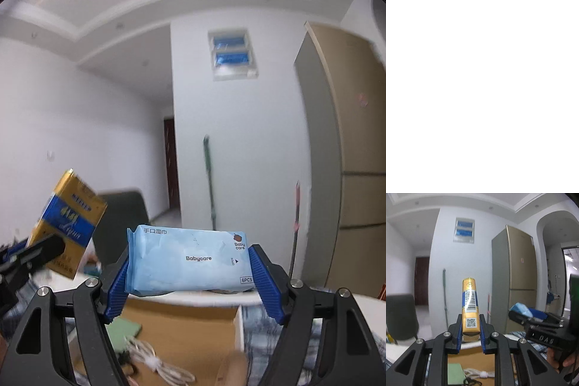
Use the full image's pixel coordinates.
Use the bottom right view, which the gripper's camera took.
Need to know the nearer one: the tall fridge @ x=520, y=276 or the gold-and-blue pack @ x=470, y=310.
The gold-and-blue pack.
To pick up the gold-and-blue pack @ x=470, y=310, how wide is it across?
0.8 in wide.
